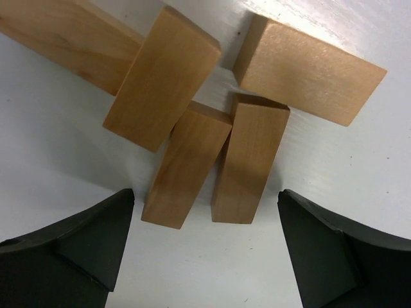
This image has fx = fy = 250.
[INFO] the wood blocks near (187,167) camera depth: 12.9 cm.
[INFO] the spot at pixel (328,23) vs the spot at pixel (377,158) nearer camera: The spot at pixel (328,23).
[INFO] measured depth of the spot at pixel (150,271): 19.6 cm.
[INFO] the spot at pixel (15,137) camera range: 12.8 cm.
